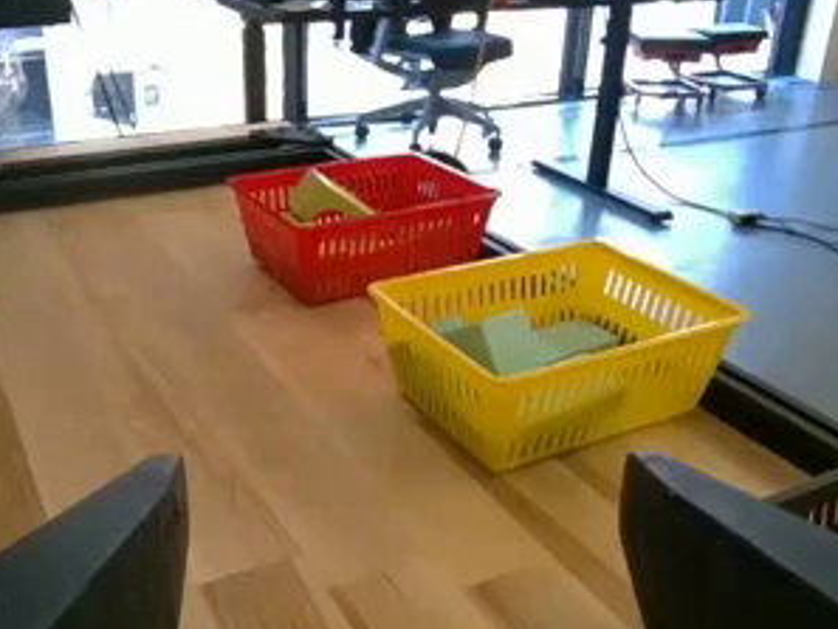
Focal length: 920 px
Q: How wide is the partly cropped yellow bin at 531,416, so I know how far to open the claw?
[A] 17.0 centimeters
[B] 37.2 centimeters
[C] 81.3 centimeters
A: A
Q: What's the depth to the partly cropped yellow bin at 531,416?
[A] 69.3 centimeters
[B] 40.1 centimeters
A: B
